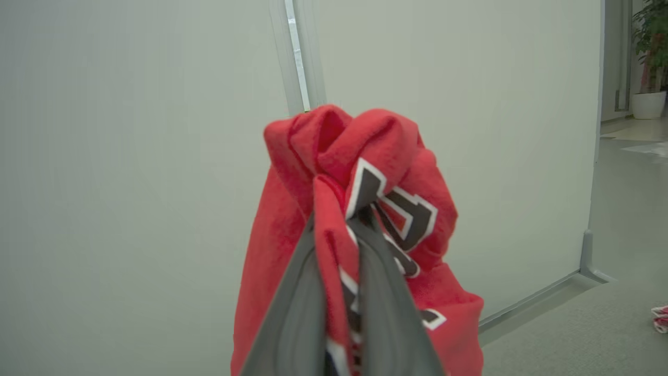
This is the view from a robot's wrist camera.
[INFO] the spot at (131, 300) camera depth: 19 in
[INFO] depth at the spot at (64, 350): 18 in
[INFO] depth of the spot at (426, 26): 23 in
